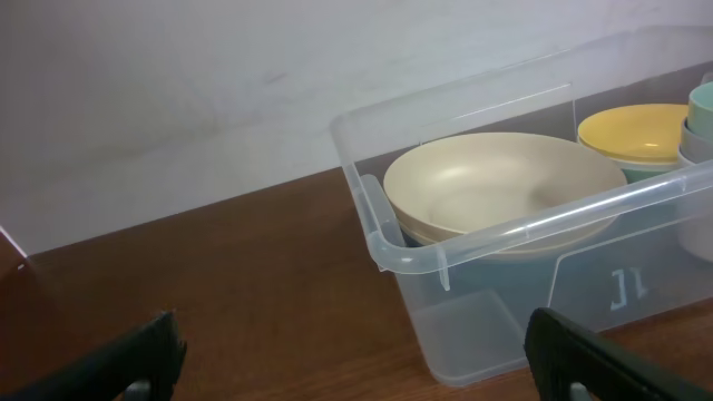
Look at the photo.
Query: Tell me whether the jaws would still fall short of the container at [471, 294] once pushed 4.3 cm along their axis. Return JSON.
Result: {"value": true}
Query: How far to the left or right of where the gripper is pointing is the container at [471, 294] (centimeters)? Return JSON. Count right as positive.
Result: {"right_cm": 6.3}
